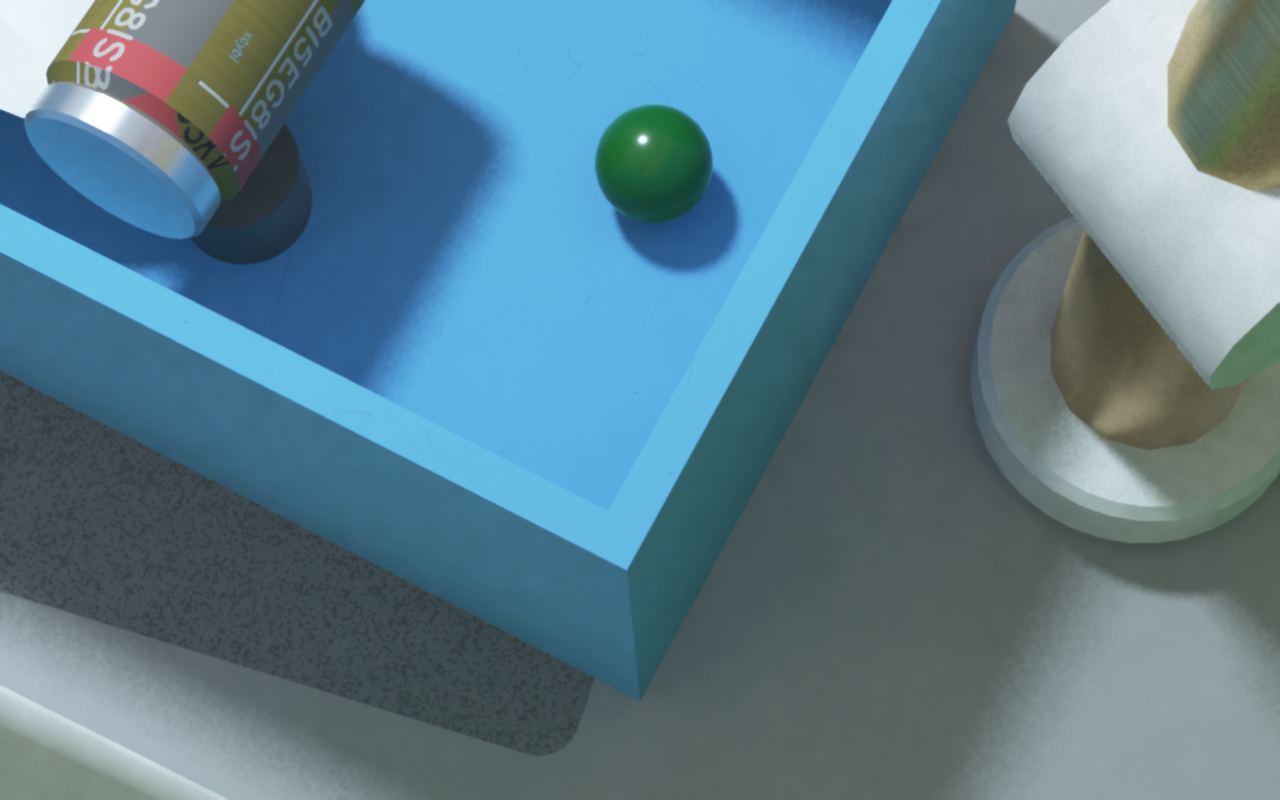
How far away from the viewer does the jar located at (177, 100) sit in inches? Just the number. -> 36.0
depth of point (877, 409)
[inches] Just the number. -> 40.0
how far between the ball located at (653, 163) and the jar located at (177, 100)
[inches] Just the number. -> 7.0
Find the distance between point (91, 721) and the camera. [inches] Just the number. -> 38.8
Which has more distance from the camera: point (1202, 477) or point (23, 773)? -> point (1202, 477)
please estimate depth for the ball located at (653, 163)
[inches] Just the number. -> 39.4
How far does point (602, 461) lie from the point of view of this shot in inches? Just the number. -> 39.7
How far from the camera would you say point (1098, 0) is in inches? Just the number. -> 42.0
